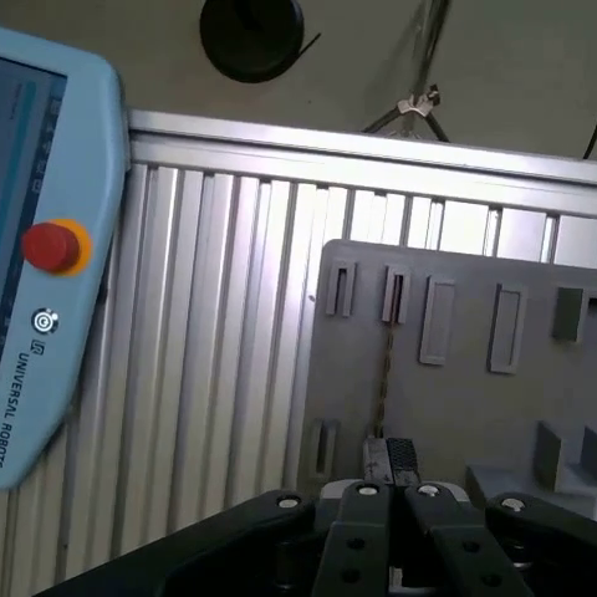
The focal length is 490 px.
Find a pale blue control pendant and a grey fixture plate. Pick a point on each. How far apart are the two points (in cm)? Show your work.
Pale blue control pendant: pixel (9, 249), depth ~ 31.5 cm
Grey fixture plate: pixel (469, 412), depth ~ 33.4 cm
Offset across the image ~ 32.1 cm
Depth offset = 33.4 - 31.5 = 1.9 cm
Total distance = sqrt(offset across the image**2 + depth offset**2) = sqrt(32.1**2 + 1.9**2) = 32.2 cm
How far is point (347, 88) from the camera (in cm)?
111.3
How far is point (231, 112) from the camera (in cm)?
113.0
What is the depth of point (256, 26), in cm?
108.2
